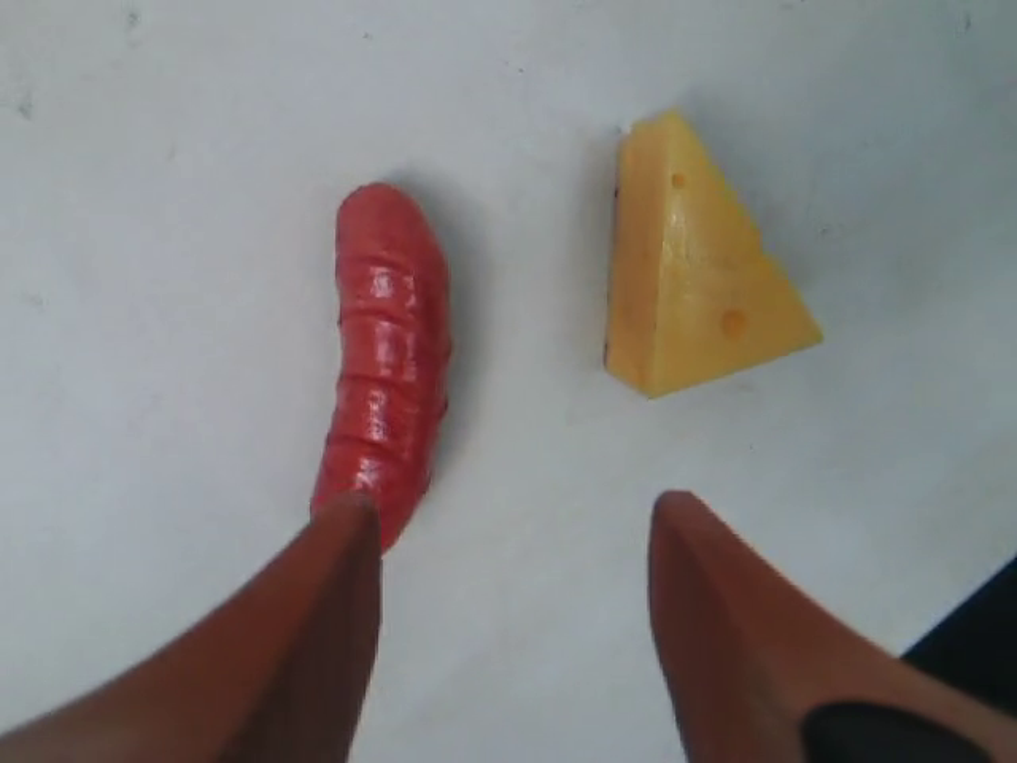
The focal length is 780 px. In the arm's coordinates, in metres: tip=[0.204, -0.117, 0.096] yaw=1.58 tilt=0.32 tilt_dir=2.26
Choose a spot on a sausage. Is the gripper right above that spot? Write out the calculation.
Sausage: pixel (390, 261)
Going straight down, the gripper lands at: (439, 434)
Offset right in the picture ≈ -0.012 m
Offset up in the picture ≈ 0.041 m
Picture right, in the arm's axes = (cos(yaw), sin(yaw)) = (cos(1.58), sin(1.58)) = (-0.009, 1.000)
Picture up, in the arm's axes = (-sin(yaw), cos(yaw)) = (-1.000, -0.009)
Move = offset right * picture right + offset up * picture up = -0.012 * (-0.009, 1.000) + 0.041 * (-1.000, -0.009) = (-0.041, -0.012) m
New position = tip + move = (0.204, -0.117) + (-0.041, -0.012) = (0.163, -0.129) m
Distance to move = sqrt((-0.041)^2 + (-0.012)^2) = 0.043 m
Lined up (within 0.02 m)? 0.043 >= 0.02, so no
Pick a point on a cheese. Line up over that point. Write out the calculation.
Cheese: pixel (704, 309)
Going straight down, the gripper lands at: (439, 434)
Offset right in the picture ≈ 0.064 m
Offset up in the picture ≈ 0.029 m
Picture right, in the arm's axes = (cos(yaw), sin(yaw)) = (cos(1.58), sin(1.58)) = (-0.009, 1.000)
Picture up, in the arm's axes = (-sin(yaw), cos(yaw)) = (-1.000, -0.009)
Move = offset right * picture right + offset up * picture up = 0.064 * (-0.009, 1.000) + 0.029 * (-1.000, -0.009) = (-0.030, 0.064) m
New position = tip + move = (0.204, -0.117) + (-0.030, 0.064) = (0.174, -0.053) m
Distance to move = sqrt((-0.030)^2 + 0.064^2) = 0.071 m
Lined up before the move (within 0.02 m)? 0.071 >= 0.02, so no
